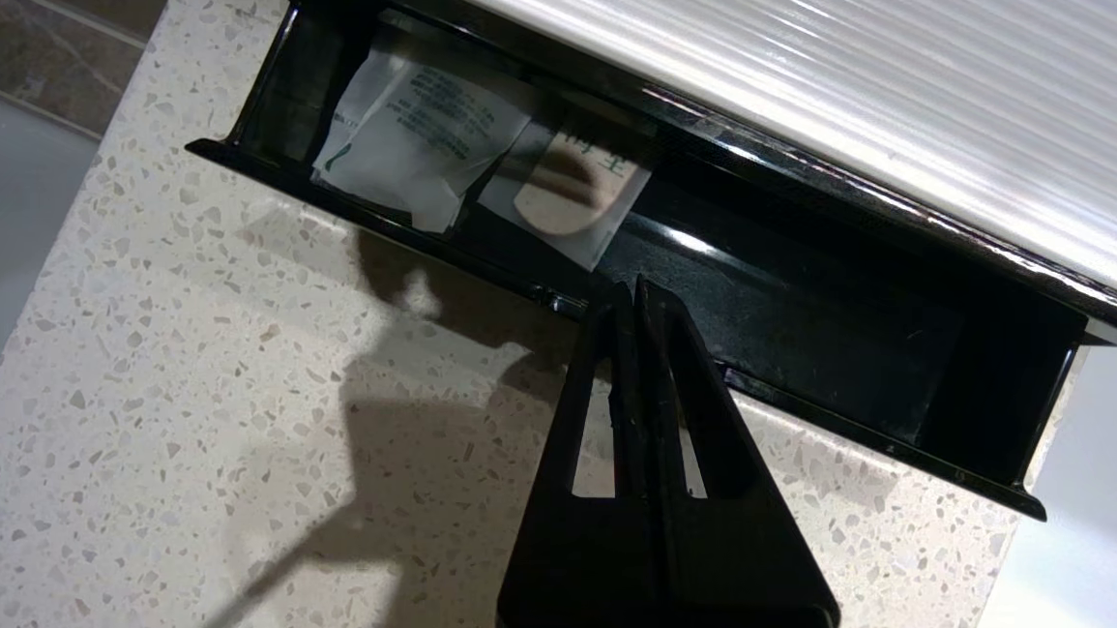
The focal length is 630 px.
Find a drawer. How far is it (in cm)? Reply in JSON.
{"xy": [896, 342], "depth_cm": 18.4}
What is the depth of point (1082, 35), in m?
0.132
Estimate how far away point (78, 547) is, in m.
0.189
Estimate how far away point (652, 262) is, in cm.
18.3
